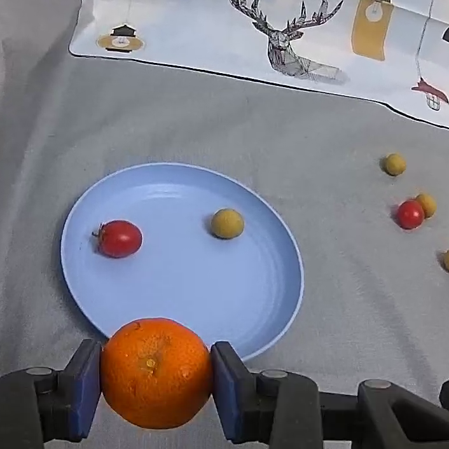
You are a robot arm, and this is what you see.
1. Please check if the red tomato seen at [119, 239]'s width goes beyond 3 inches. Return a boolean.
False
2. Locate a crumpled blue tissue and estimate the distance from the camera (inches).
Crumpled blue tissue not visible
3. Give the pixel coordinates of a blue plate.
[273, 315]
